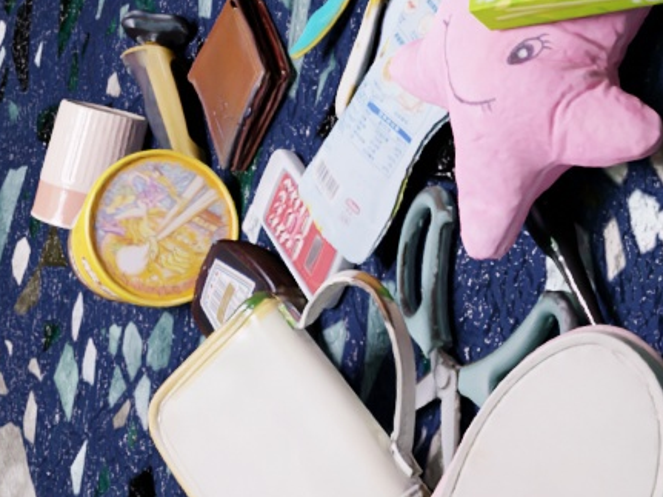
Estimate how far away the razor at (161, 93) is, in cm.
118.6
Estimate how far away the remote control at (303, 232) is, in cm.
98.0
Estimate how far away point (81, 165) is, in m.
1.23
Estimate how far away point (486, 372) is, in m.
0.79
